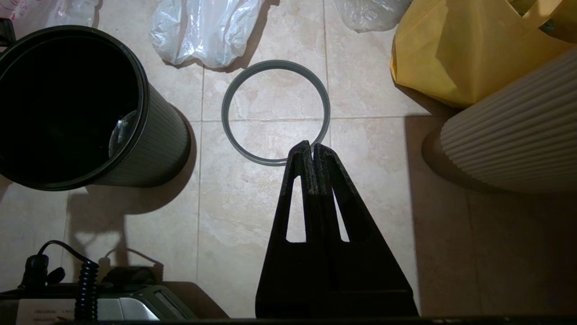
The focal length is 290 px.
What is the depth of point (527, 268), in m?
0.62
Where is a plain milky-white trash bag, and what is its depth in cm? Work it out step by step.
Location: (201, 28)
Endpoints: (149, 34), (250, 34)
Span in pixels = 250 - 149 = 101 px
Actual span: about 23.0 cm
Depth = focal length * actual span / span in pixels = 290 * 23.0 / 101 = 66.0 cm
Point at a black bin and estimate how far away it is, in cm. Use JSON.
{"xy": [77, 90], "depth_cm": 54.0}
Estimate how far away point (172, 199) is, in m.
0.67
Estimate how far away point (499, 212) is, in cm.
64.6
